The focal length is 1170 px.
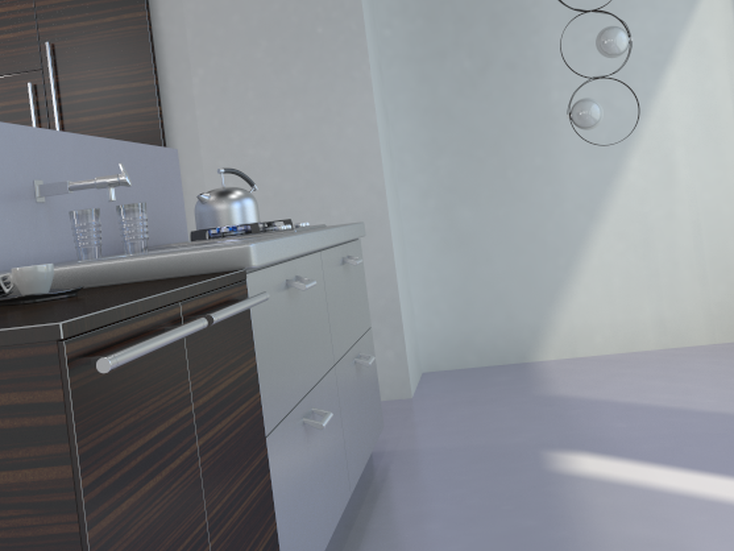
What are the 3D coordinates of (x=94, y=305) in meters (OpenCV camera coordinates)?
(-0.41, 0.05, 1.75)

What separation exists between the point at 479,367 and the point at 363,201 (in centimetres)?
139

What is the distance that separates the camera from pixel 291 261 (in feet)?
10.1

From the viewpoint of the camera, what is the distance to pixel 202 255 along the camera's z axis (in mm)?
2509

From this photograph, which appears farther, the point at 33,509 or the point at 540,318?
the point at 540,318

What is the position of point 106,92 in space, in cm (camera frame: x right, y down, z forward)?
(-135, -94, 592)

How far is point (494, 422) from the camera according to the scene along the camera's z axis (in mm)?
5044

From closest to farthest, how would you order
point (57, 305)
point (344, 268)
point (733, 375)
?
point (57, 305) < point (344, 268) < point (733, 375)

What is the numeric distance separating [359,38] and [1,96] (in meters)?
1.90

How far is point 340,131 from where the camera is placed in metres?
5.87

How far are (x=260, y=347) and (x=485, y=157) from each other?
4.27 meters

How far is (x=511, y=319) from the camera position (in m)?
6.70

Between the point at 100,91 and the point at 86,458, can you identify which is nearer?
the point at 86,458

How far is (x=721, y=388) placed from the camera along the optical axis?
5253mm

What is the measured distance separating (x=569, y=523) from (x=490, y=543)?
26 cm

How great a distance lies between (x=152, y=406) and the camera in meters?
1.75

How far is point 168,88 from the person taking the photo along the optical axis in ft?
19.5

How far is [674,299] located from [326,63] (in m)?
2.35

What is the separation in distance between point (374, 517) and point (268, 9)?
10.0ft

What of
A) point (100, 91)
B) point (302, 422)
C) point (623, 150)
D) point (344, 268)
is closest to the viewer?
point (302, 422)

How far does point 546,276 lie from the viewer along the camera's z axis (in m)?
6.66

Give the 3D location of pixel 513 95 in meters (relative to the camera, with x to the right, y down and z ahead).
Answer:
(0.82, -1.01, 6.61)

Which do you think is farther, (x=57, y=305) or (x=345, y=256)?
(x=345, y=256)
